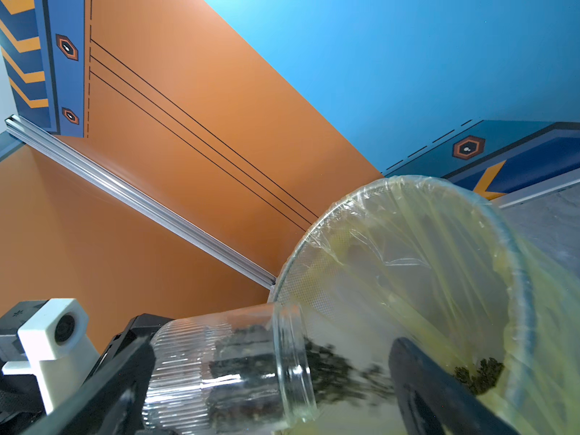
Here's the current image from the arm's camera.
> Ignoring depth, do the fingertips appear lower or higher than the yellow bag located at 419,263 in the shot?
Lower.
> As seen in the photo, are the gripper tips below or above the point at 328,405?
Above.
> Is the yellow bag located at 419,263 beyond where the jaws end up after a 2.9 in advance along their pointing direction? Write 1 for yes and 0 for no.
1
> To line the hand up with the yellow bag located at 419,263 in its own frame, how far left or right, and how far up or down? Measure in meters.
0.180 m right / 0.096 m down.
